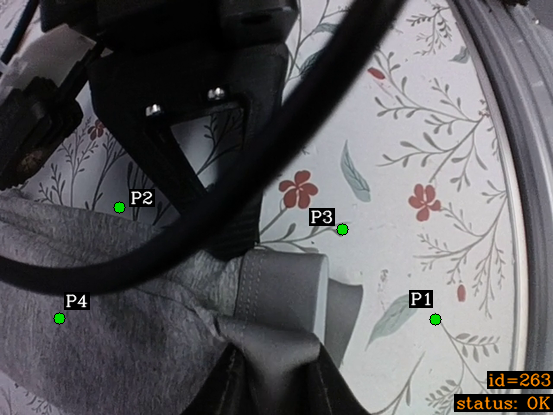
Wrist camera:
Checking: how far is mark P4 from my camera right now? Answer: 9.8 centimetres.
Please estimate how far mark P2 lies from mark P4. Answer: 6.3 centimetres.
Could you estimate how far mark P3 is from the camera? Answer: 12.9 centimetres.
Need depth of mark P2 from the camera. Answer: 13.5 centimetres.
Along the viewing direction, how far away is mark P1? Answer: 11.6 centimetres.
